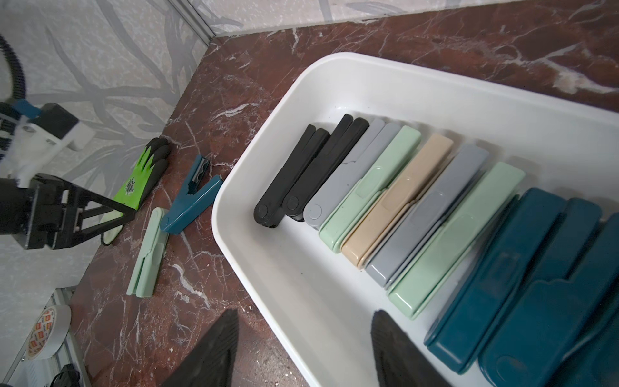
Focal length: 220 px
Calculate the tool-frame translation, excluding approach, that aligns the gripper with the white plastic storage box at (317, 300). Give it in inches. 0.6 right, 4.6 down
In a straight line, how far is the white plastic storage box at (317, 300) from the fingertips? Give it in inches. 6.2
